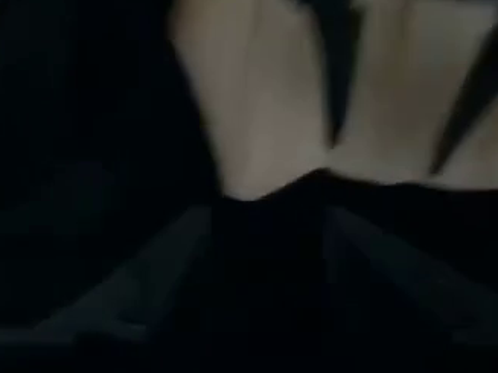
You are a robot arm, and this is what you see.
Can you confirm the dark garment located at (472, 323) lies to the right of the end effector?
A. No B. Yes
B
